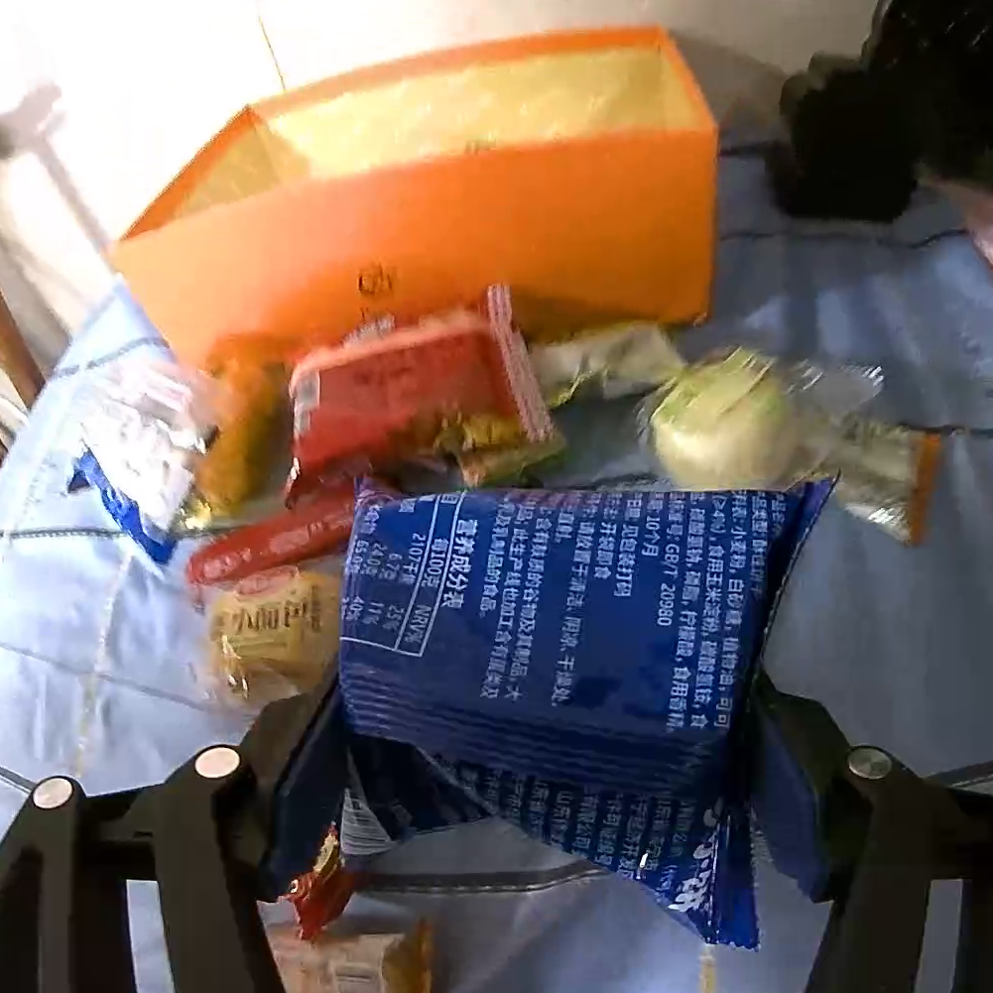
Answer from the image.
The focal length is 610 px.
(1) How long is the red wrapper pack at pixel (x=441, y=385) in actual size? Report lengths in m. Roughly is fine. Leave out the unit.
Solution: 0.11
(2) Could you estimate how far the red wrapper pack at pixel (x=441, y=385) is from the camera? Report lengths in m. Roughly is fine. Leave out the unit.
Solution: 0.25
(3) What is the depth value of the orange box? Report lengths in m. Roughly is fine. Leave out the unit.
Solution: 0.24
